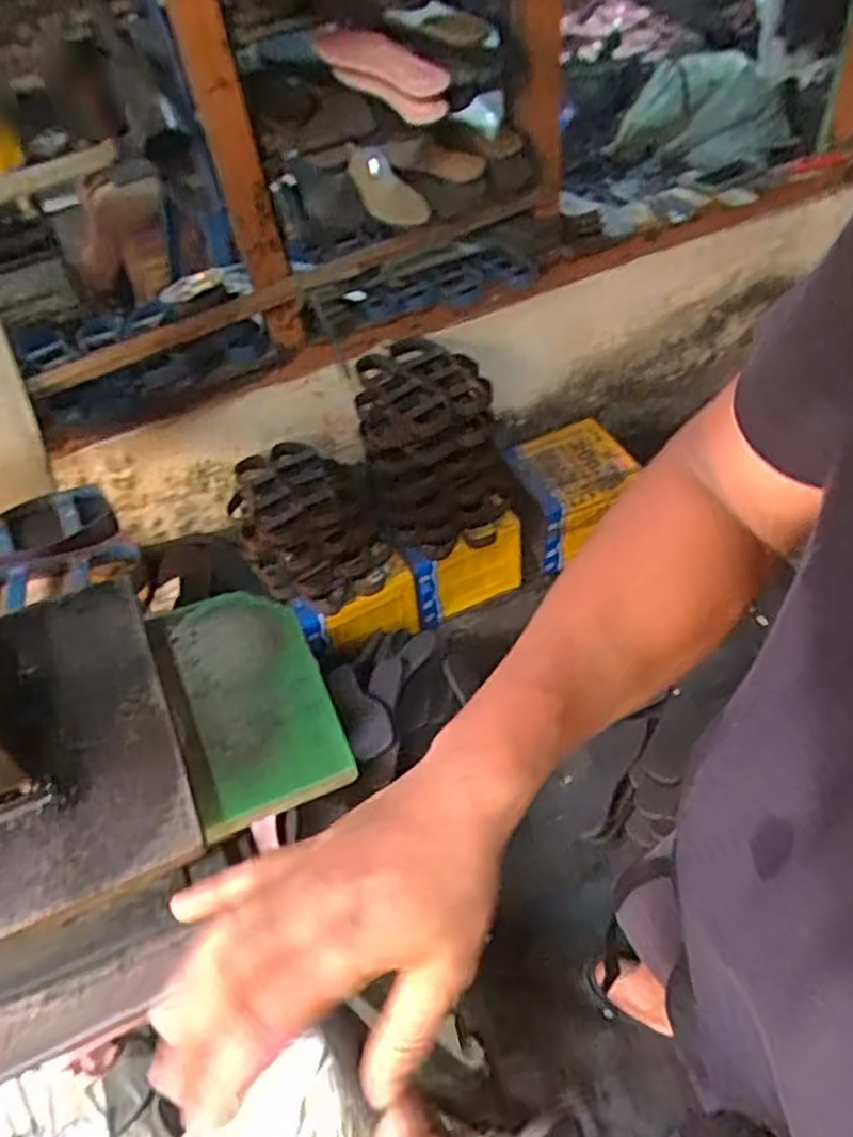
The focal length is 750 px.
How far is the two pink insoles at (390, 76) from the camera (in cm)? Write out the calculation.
Endpoints: (314, 35), (448, 109)
Real size ≈ 23.7 cm
Size in pixels = √((448 − 314)² + (109 − 35)²) = 153 px
Distance from the camera = focal length × real size / size in pixels = 750 × 23.7 / 153 = 116.2 cm
